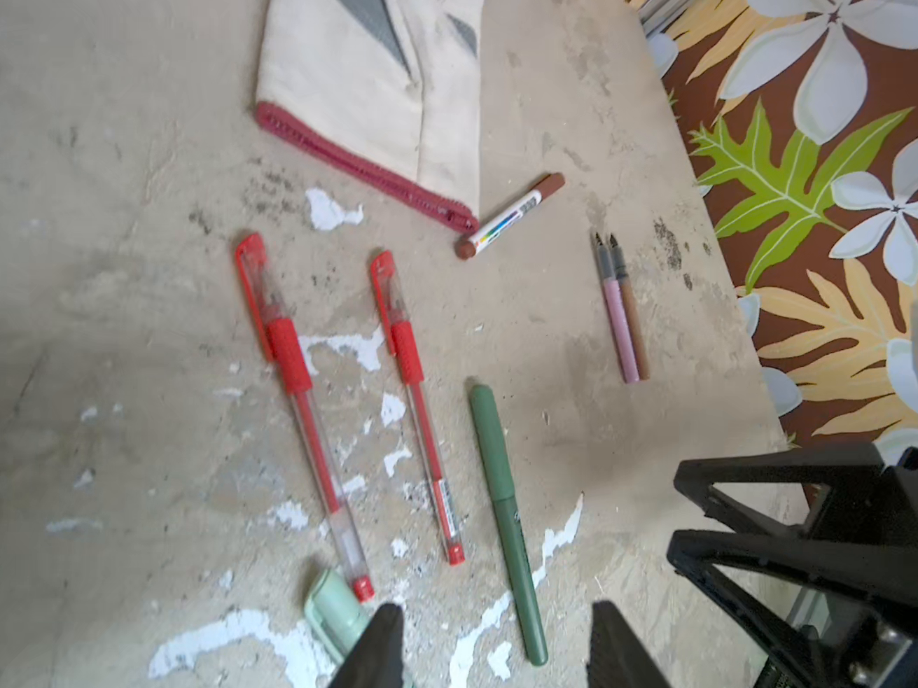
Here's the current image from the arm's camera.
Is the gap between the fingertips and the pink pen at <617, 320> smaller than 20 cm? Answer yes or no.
no

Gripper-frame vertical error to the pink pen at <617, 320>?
down: 5.1 cm

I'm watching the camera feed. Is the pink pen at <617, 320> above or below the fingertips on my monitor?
above

